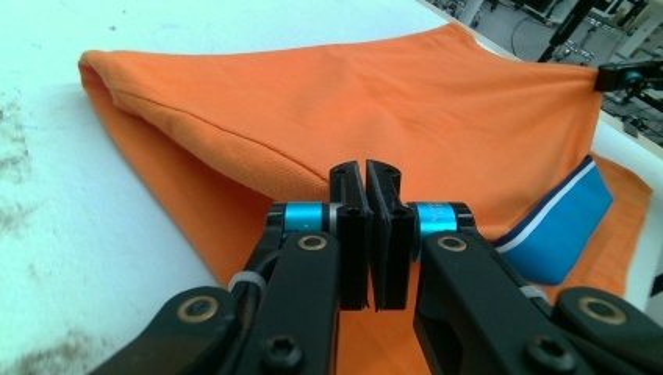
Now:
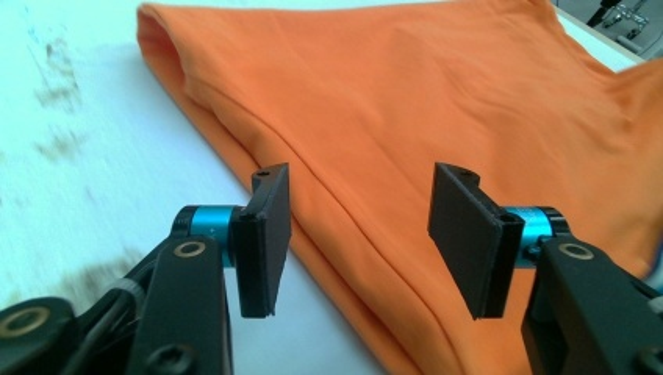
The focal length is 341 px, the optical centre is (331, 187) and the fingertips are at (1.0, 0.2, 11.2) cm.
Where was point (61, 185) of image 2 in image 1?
[2, 262]
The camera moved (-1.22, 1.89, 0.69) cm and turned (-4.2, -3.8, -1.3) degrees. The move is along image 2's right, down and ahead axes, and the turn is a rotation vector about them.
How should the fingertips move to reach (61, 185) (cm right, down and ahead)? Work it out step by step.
In image 1: (2, 262)
Lens distortion: small
With the camera's turn undone = (2, 262) rotated by (4.2, 3.8, 1.3) degrees = (45, 226)
Parallax in y = 226 - 185 = 41 px
Pixels from centre = 226 - 187 = 39 px
Depth = (focal length * move down - pixels from centre * move ahead) / parallax = (341 * 1.89 - 39 * 0.69) / 41 = (644.49 - 26.91) / 41 = 617.58 / 41 = 15.1 cm
Right of the camera = (x - centre x) * depth / focal length = (61 - 331) * 15.1 / 341 = -12.0 cm
Down from the camera = (y - centre y) * depth / focal length = (185 - 187) * 15.1 / 341 = -0.1 cm
Offset = (right, down, depth) - fingertips = (-12.0, -0.1, 15.1) - (1.0, 0.2, 11.2) = (-13.0, -0.3, 3.9) cm
If I closed now, would that point be between the fingertips? no
